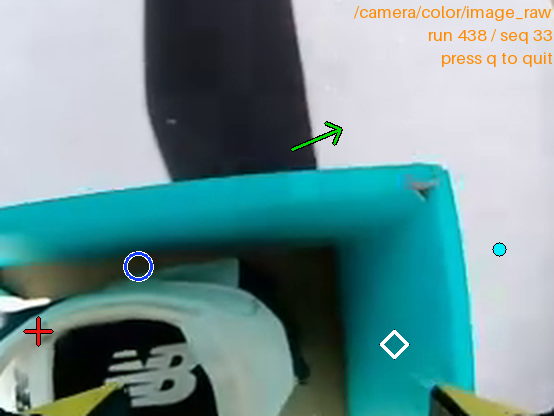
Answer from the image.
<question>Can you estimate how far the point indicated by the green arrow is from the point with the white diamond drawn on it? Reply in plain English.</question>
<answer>Roughly 14.5 centimetres.</answer>
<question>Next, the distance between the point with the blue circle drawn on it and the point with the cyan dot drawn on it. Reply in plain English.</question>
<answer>~23.0 centimetres</answer>
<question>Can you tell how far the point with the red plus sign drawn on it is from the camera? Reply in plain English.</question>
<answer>13.8 centimetres or so.</answer>
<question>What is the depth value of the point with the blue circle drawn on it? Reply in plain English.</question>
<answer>I'd estimate 23.1 centimetres.</answer>
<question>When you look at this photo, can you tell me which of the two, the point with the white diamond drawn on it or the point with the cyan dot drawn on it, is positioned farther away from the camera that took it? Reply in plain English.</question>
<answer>That would be the point with the cyan dot drawn on it.</answer>
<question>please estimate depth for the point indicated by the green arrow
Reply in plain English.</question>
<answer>Roughly 25.7 centimetres from the viewpoint.</answer>
